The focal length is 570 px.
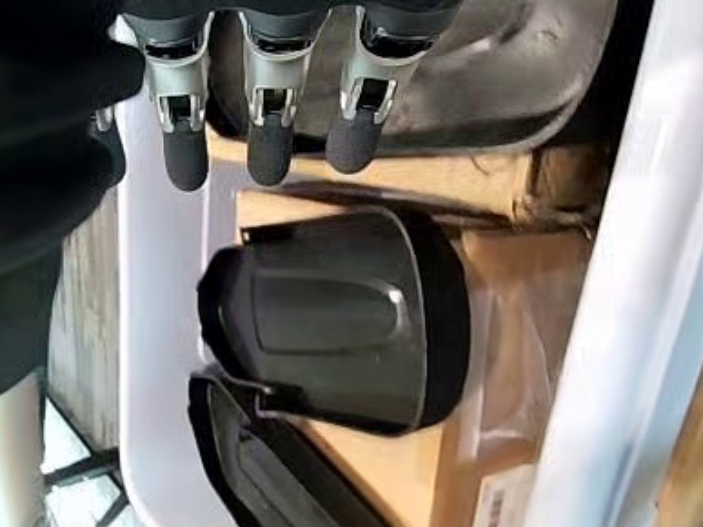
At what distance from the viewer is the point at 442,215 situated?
0.333 m

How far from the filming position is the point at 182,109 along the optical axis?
15.7 cm

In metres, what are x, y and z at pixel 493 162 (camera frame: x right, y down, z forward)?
(0.072, -0.053, 0.321)

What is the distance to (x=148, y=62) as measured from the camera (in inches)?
5.44

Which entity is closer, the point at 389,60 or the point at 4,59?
the point at 4,59

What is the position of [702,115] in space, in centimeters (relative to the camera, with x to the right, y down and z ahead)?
(11.2, -4.9, 21.4)

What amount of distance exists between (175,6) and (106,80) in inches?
1.09

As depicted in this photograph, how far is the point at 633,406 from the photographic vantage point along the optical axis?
24.5 cm

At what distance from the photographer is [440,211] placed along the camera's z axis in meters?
0.343

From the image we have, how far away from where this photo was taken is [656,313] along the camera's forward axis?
232 millimetres

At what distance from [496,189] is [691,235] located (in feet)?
0.367

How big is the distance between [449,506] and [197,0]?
35.8 centimetres

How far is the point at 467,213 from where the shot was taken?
33.5 centimetres

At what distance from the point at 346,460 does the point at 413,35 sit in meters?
0.354

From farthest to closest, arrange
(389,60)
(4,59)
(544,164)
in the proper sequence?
(544,164)
(389,60)
(4,59)

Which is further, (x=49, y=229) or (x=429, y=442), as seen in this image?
(x=429, y=442)

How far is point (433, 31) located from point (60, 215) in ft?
0.281

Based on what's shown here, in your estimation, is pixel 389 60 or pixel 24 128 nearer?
pixel 24 128

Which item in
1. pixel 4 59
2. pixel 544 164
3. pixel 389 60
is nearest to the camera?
pixel 4 59

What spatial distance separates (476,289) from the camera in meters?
0.328

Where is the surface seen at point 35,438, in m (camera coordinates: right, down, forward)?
(-0.042, 0.024, 0.071)

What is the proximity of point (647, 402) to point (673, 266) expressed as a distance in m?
0.056

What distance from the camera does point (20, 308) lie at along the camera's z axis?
58 millimetres
